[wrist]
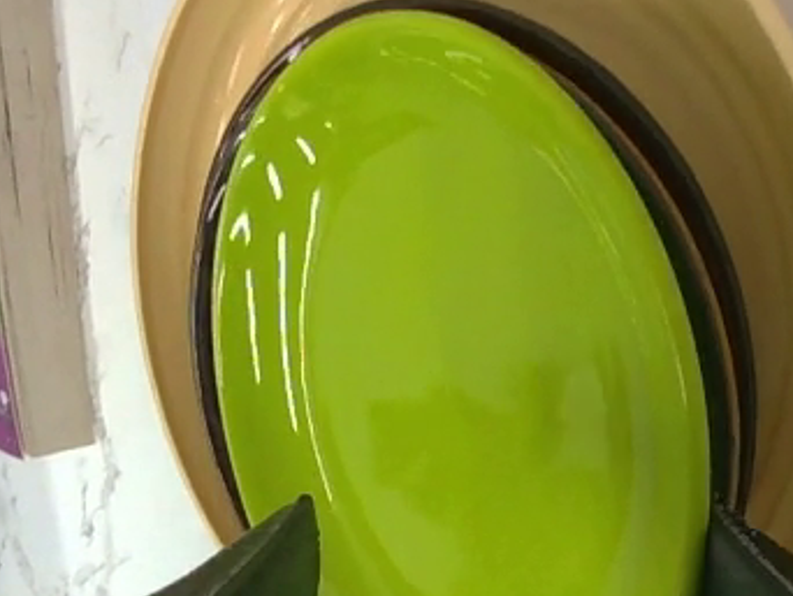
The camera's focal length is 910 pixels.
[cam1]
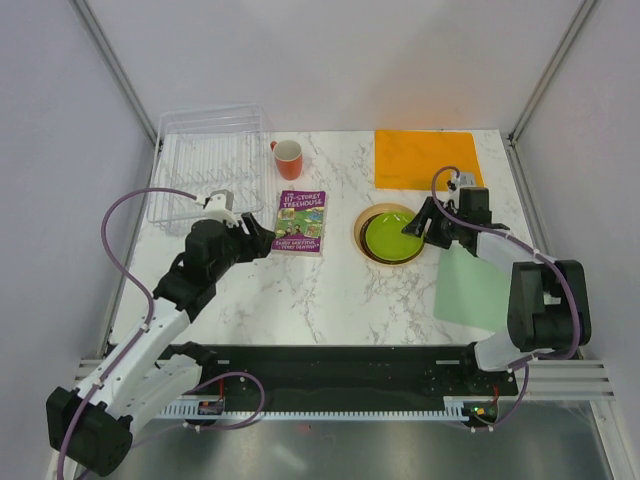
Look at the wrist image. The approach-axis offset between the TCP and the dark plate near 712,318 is 0.023 meters.
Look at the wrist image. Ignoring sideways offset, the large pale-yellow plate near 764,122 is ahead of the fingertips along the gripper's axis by 0.052 meters.
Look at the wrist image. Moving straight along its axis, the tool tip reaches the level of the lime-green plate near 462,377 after 0.047 meters.
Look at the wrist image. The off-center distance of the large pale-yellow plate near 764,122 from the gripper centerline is 0.044 meters to the right.
